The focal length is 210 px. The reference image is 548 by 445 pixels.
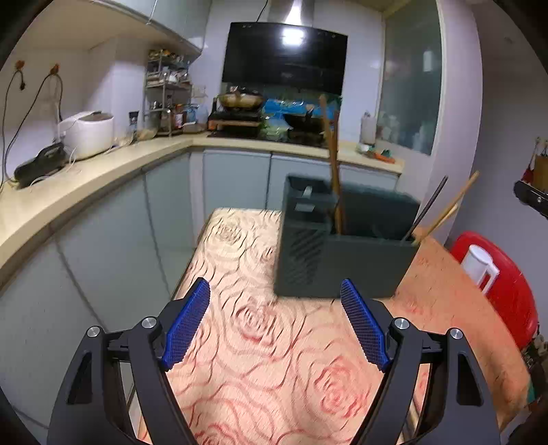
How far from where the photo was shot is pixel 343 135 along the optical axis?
4.873 ft

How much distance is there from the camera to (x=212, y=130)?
1.38 m

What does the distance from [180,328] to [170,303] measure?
0.02m

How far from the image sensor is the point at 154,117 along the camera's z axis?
104.4 centimetres

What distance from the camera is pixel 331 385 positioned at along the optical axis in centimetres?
18.6

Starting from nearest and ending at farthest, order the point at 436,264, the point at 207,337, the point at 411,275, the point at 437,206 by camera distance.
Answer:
the point at 207,337
the point at 411,275
the point at 436,264
the point at 437,206

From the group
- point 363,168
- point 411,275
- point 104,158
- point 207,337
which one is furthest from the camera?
point 363,168

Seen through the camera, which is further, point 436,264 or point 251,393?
point 436,264

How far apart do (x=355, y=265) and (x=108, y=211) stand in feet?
2.11

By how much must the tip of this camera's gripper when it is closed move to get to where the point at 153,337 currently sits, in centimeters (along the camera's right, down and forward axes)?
(-4.6, 0.8, -6.6)

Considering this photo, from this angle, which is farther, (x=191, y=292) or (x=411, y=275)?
(x=411, y=275)

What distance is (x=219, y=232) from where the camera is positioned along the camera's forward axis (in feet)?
1.46

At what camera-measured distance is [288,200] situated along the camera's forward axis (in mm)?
231

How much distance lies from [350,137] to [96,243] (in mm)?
1705

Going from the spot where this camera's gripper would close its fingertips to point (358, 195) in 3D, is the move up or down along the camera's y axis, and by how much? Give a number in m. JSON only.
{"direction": "up", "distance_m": 0.078}

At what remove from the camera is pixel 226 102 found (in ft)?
3.56

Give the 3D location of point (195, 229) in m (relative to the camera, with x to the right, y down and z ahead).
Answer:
(-0.504, 0.013, 1.293)

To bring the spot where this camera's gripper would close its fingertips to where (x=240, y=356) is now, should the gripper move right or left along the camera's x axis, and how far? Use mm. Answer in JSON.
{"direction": "left", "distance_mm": 39}

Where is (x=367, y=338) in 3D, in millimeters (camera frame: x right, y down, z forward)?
(41, 48, 76)

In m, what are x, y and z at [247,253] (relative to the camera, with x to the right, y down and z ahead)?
(-0.050, 0.048, 0.395)

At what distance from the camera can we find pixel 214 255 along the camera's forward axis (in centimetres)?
37.6

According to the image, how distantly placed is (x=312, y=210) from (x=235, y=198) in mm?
987

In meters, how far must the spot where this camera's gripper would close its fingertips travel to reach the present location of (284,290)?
0.18

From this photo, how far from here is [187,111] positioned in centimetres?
125.4

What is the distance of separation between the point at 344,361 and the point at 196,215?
1.20 m

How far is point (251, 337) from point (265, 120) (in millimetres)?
1541

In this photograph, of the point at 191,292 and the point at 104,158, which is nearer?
the point at 191,292
